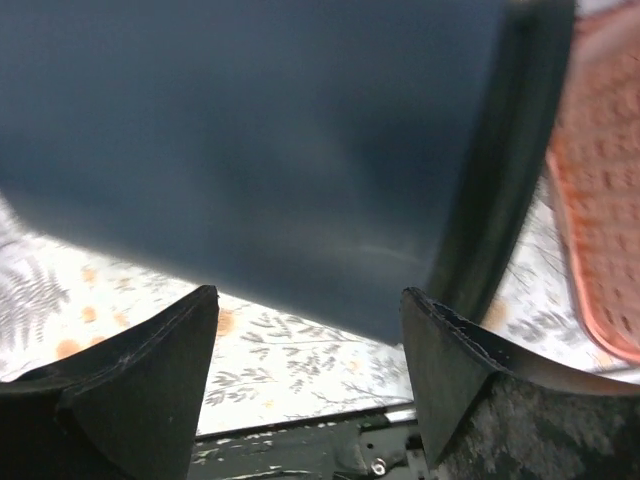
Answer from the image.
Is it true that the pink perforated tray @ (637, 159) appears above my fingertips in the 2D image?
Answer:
Yes.
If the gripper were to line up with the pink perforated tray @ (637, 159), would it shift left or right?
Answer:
The pink perforated tray @ (637, 159)? right.
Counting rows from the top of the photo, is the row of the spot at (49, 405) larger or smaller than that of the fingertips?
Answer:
The row number is larger for the spot at (49, 405).
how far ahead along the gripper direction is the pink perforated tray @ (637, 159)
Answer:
0.122 meters along the approach axis.
